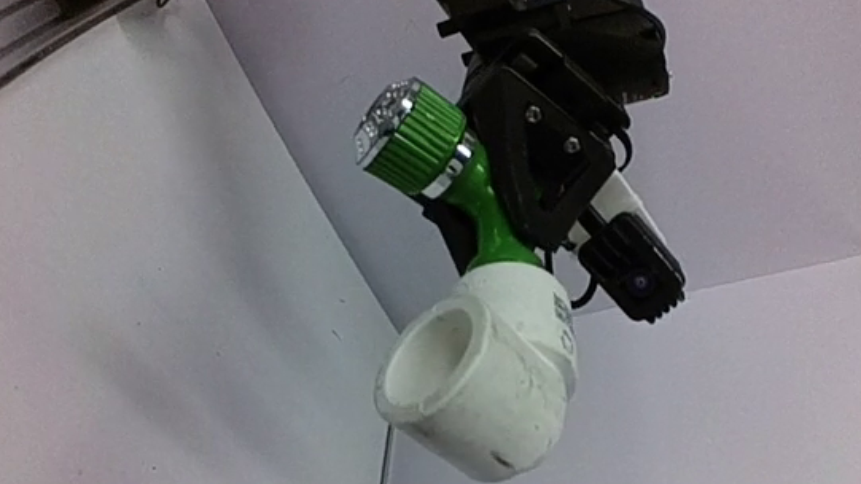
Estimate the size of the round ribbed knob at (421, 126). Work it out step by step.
Physical size ≈ 3.6 cm
Edges: (385, 182), (441, 97)
Size in pixels = √((441 - 385)² + (182 - 97)²) = 102 px
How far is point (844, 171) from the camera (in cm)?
73.6
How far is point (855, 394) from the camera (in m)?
0.699
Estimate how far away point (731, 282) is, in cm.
92.7
